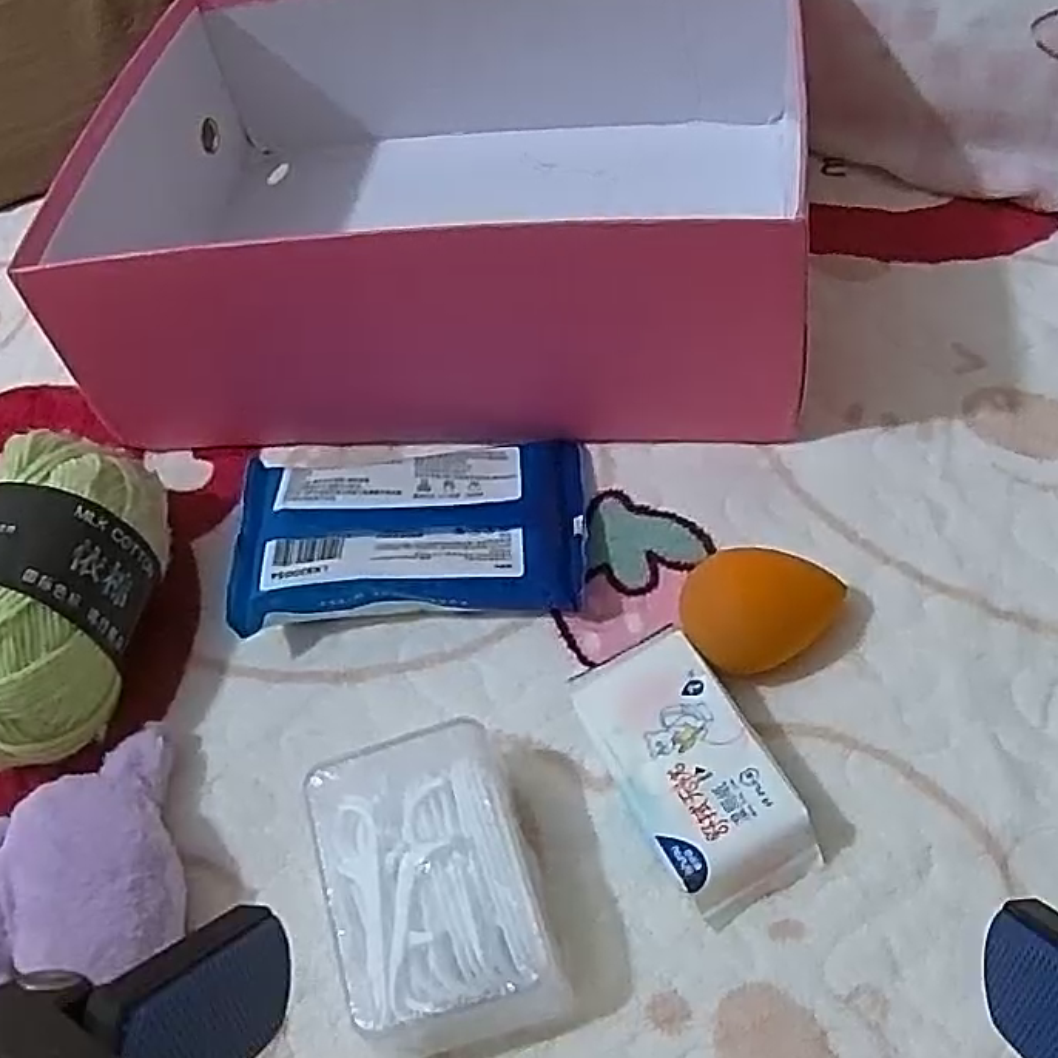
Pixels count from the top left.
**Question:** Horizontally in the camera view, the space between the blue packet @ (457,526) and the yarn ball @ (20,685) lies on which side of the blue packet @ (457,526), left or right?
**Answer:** left

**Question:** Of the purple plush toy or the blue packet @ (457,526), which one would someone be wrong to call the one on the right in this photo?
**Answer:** the purple plush toy

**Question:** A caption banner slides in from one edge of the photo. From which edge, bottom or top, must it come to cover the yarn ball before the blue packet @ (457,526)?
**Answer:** bottom

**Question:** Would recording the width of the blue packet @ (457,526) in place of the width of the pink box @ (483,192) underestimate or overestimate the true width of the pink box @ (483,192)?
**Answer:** underestimate

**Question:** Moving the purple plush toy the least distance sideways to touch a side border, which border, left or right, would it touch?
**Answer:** left

